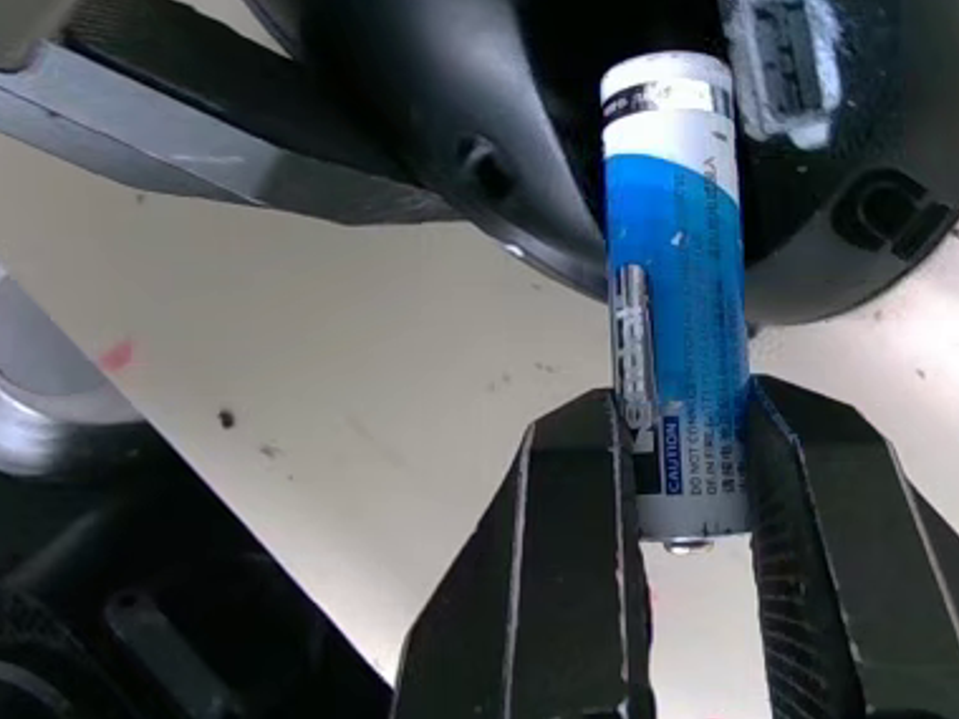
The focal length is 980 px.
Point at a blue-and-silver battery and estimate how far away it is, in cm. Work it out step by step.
Location: (675, 253)
Edge pixels: (664, 53), (691, 547)
Apparent size = √((691 - 664)² + (547 - 53)²) = 495 px
Physical size ≈ 4.8 cm
Distance = focal length · physical size / apparent size = 980 · 4.8 / 495 = 9.5 cm
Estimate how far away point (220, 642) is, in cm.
29.4
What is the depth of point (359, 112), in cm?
11.5
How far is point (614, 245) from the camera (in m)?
0.098
